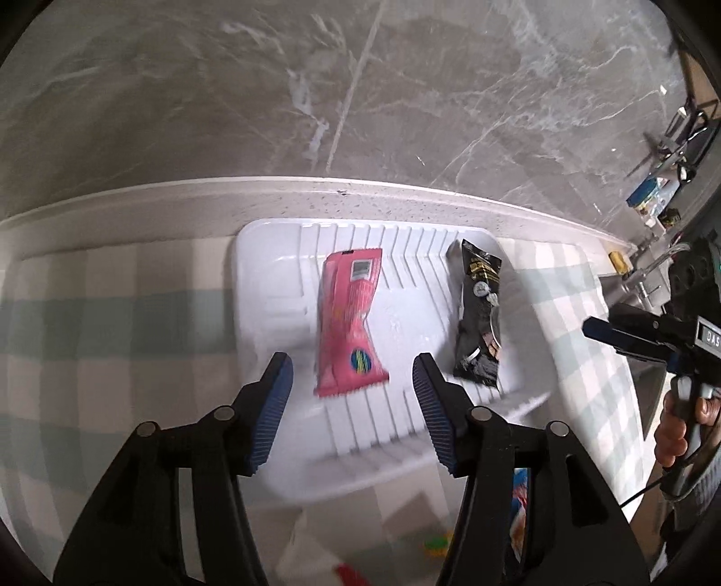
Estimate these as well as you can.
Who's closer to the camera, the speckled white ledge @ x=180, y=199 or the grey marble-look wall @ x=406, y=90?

The grey marble-look wall is the nearer one.

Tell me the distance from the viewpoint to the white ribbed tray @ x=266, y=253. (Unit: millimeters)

That's 193 millimeters.

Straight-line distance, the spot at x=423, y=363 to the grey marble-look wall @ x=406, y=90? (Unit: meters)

It's about 0.147 meters.

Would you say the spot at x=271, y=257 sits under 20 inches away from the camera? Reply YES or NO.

YES

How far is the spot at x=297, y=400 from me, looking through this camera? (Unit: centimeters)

17.2 centimeters from the camera.

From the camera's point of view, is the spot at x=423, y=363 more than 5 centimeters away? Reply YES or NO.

YES

